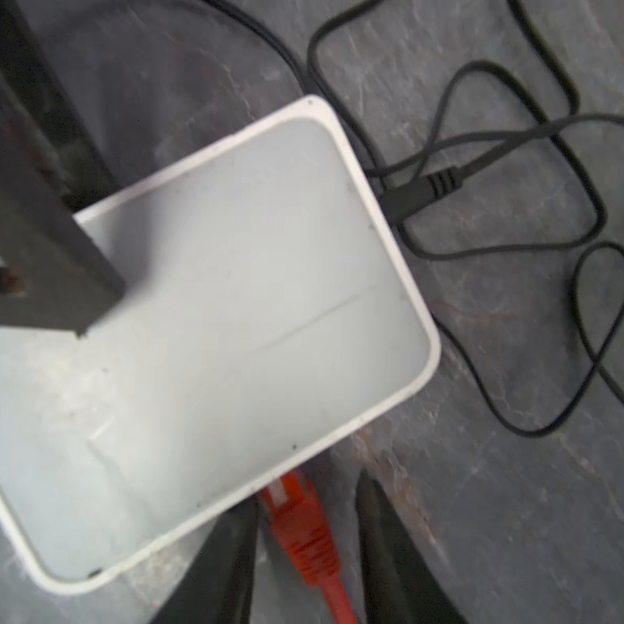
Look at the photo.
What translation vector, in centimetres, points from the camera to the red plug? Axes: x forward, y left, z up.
8.9, 0.3, -5.2
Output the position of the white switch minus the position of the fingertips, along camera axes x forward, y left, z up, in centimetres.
-1.7, 2.7, 4.3
